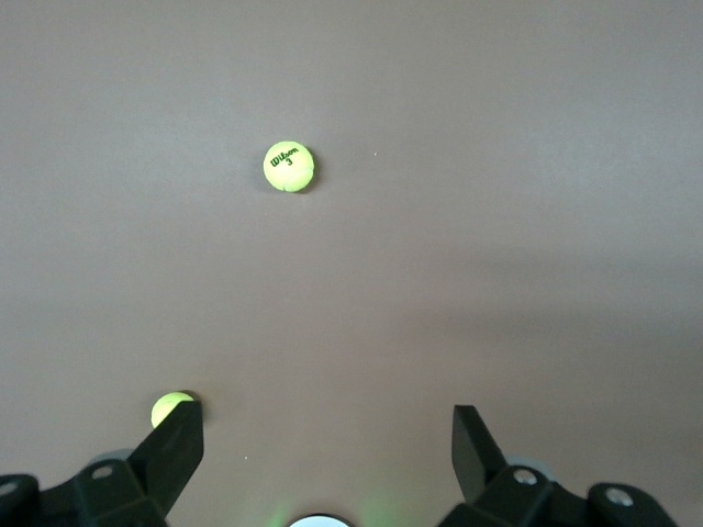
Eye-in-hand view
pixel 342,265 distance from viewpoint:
0.646m
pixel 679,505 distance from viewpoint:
0.693m
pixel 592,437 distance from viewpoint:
0.679m
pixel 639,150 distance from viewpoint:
0.608m
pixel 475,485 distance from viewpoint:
0.127m
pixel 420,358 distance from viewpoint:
0.666m
